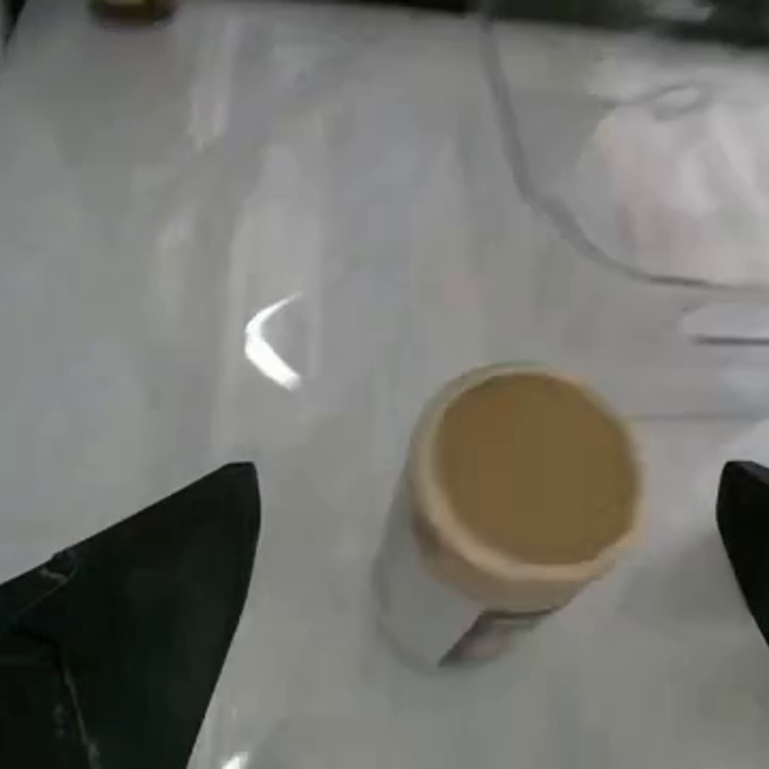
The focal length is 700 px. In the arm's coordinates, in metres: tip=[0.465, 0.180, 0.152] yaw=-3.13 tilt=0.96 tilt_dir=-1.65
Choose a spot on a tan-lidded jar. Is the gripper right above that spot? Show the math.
Tan-lidded jar: pixel (518, 492)
Where the gripper would land: (411, 695)
Error right in the image ≈ 0.014 m
Error up in the image ≈ 0.024 m
Image right, in the arm's axes = (cos(yaw), sin(yaw)) = (cos(-3.13), sin(-3.13)) = (-1.000, -0.012)
Image up, in the arm's axes = (-sin(yaw), cos(yaw)) = (0.012, -1.000)
Move = error right × image right + error up × image up = 0.014 × (-1.000, -0.012) + 0.024 × (0.012, -1.000) = (-0.014, -0.024) m
Goal = tip + move = (0.465, 0.180) + (-0.014, -0.024) = (0.451, 0.156) m
Length of the move = √((-0.014)² + (-0.024)²) = 0.028 m
Lined up (within 0.02 m)? 0.028 ≥ 0.02, so no
